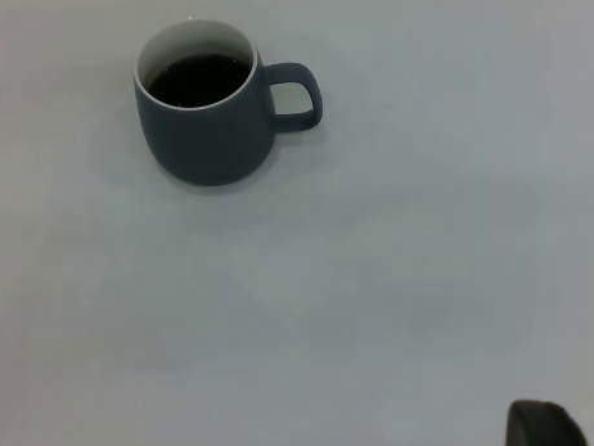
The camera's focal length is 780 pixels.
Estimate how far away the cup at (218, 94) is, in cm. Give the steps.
Actual span ≈ 11.5 cm
Opposite edges: (168, 27), (265, 158)
Apparent span = √((265 − 168)² + (158 − 27)²) = 163 px
Depth = focal length × actual span ÷ apparent span = 780 × 11.5 ÷ 163 = 55.0 cm
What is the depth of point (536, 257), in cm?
54.7
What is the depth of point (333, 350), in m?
0.51
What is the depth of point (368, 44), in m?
0.65
